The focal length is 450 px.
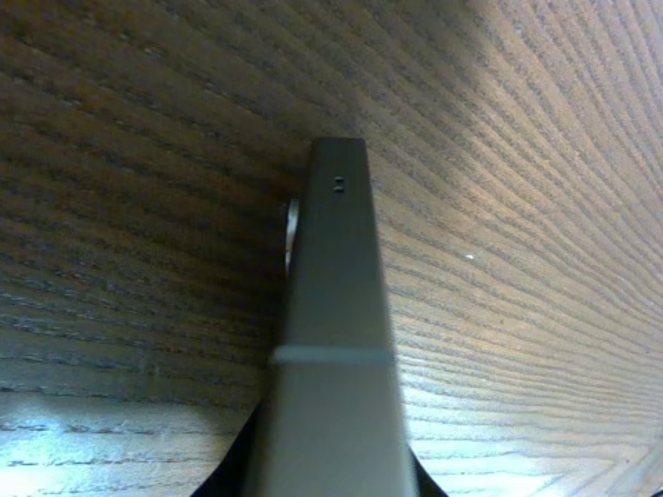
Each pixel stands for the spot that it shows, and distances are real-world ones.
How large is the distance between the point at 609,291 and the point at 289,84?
16.1 cm

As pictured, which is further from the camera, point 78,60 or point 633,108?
point 633,108

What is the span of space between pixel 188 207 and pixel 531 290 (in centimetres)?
11.1

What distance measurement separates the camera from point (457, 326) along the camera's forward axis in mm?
125

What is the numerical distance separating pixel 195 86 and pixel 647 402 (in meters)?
0.354

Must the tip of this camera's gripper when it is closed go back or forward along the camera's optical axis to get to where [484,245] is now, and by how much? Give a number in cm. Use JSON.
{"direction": "forward", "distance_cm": 1.8}

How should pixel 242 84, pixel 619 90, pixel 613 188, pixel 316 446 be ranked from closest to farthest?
pixel 316 446, pixel 242 84, pixel 619 90, pixel 613 188

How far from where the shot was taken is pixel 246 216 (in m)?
0.073

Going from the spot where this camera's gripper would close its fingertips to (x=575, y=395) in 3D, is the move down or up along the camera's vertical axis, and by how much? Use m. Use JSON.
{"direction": "down", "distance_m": 0.035}

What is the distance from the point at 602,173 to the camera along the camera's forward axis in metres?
0.129

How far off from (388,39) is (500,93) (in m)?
0.032

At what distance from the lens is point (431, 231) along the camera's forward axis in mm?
100

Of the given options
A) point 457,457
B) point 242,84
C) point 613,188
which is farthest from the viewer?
point 457,457

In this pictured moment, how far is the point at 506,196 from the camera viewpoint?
4.29 inches

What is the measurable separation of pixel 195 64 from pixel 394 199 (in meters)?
0.046

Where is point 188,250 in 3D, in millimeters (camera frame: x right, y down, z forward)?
(-23, 0, 70)

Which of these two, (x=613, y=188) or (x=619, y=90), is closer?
(x=619, y=90)

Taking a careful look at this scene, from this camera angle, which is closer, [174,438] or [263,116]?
[263,116]

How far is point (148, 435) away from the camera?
8.3cm

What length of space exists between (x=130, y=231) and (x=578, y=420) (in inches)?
9.74

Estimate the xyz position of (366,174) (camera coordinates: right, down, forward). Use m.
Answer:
(0.005, -0.011, 0.069)

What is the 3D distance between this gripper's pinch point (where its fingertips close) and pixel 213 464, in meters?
0.027

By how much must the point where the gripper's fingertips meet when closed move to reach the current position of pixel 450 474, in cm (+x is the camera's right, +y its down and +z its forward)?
(4.9, 5.4, 7.8)

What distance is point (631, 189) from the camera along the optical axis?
5.64 inches

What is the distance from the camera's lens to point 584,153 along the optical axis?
119mm

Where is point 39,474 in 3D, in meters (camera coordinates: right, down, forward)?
(-0.050, 0.038, 0.075)

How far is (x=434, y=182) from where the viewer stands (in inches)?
3.67
